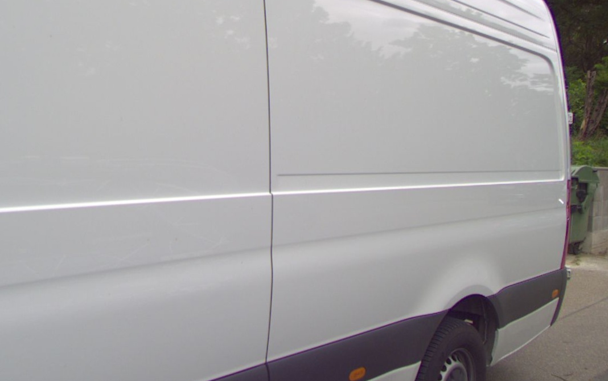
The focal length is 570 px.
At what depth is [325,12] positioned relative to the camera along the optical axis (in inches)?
82.3

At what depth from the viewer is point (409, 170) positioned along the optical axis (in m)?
2.65

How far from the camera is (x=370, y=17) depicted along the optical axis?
243 centimetres

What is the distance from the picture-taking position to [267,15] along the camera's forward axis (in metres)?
1.68

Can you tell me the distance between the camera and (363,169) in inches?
89.4

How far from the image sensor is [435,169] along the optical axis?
2.79 meters

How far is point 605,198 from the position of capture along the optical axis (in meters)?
10.5

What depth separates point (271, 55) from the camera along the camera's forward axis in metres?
1.73

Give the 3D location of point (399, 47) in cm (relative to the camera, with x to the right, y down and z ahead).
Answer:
(42, -62, 258)

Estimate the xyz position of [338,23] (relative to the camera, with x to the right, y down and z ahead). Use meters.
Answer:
(0.12, -0.60, 2.10)

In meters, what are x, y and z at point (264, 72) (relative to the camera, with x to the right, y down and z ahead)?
(-0.12, -0.34, 1.68)

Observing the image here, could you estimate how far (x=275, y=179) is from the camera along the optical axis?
6.63 feet
